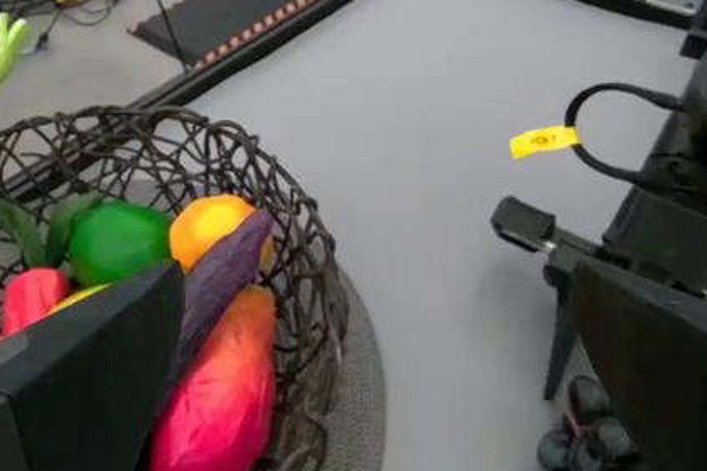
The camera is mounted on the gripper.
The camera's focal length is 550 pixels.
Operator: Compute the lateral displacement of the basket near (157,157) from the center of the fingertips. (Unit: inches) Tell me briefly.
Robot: About 4.8 inches to the left, I think.
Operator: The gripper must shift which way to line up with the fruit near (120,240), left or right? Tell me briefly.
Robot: Going by the photo, left.
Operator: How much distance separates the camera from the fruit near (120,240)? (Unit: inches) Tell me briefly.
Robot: Roughly 13.1 inches.
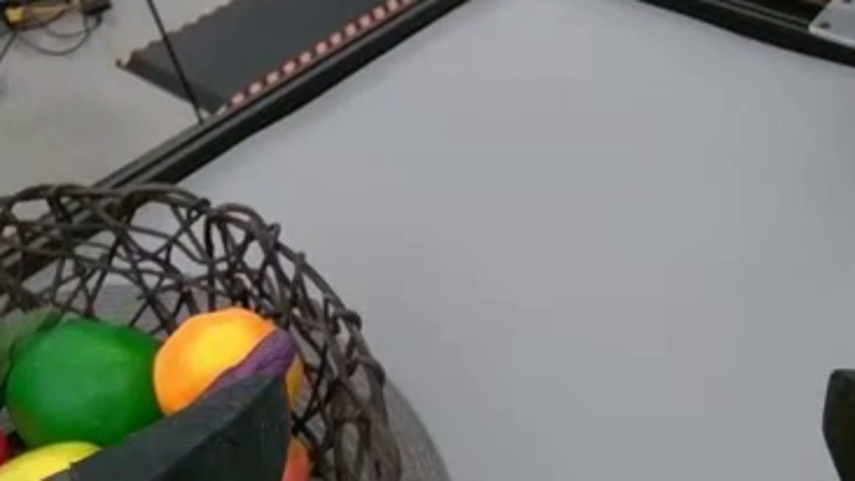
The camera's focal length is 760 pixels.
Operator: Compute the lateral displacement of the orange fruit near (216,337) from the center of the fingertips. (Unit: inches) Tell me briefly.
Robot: About 4.5 inches to the left, I think.
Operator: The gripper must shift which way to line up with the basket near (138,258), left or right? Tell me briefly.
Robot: Going by the photo, left.
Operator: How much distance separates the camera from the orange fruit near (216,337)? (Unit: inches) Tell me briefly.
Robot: Roughly 11.6 inches.
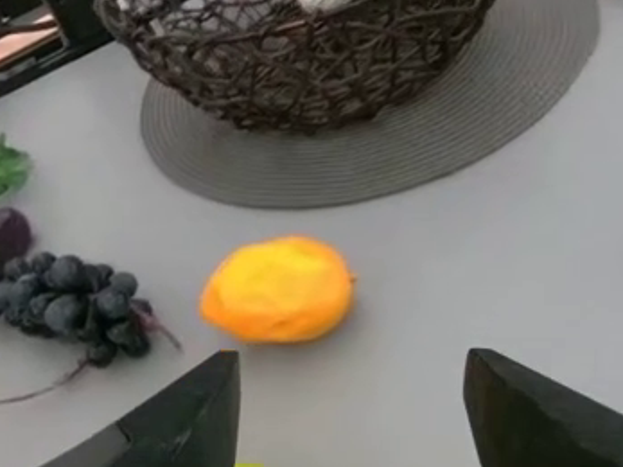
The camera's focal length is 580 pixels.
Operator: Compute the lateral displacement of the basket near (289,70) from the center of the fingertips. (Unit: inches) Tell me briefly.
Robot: About 0.6 inches to the left, I think.
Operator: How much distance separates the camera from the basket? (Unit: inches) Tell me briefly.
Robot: Roughly 13.1 inches.
